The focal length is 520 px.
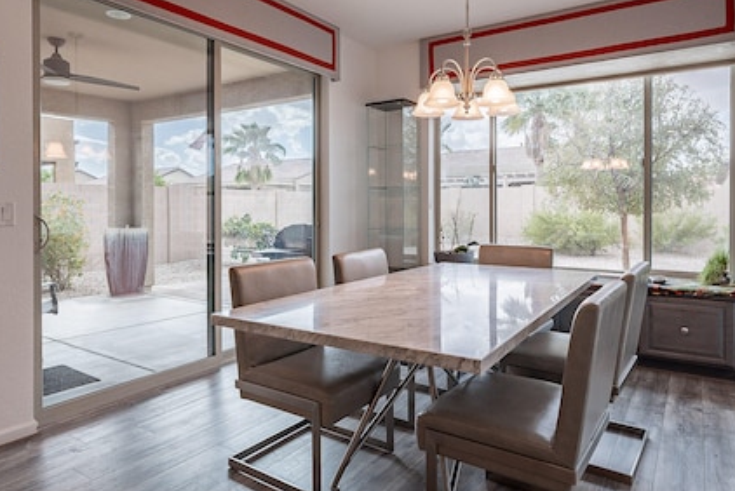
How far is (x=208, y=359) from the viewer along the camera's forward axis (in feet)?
11.9

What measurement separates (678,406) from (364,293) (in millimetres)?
2039

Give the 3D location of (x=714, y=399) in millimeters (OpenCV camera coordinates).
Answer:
(2063, 907, 3133)

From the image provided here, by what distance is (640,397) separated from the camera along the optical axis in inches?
125

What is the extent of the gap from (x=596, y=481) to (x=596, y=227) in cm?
266

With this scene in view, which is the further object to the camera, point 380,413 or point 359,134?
point 359,134

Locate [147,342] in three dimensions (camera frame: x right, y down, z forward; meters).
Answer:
(-1.42, 0.62, 3.39)

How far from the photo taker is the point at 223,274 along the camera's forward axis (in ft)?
12.2

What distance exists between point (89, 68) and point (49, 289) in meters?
1.26

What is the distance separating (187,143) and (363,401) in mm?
2226

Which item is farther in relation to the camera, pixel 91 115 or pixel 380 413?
pixel 91 115

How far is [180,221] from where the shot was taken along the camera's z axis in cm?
348

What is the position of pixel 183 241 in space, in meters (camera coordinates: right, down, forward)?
(-1.24, -0.04, 3.50)

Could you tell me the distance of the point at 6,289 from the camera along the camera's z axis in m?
2.53

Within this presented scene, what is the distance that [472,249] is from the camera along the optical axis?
459 cm

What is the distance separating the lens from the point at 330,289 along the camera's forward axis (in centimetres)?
247

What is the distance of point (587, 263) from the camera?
452cm

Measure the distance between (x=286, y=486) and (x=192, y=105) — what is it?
251 cm

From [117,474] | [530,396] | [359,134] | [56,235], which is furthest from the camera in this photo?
[359,134]

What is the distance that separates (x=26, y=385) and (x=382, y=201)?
3268 millimetres

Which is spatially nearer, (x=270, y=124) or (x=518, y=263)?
(x=518, y=263)

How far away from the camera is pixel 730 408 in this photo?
118 inches

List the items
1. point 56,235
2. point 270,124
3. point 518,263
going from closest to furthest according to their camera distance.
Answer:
point 56,235, point 518,263, point 270,124
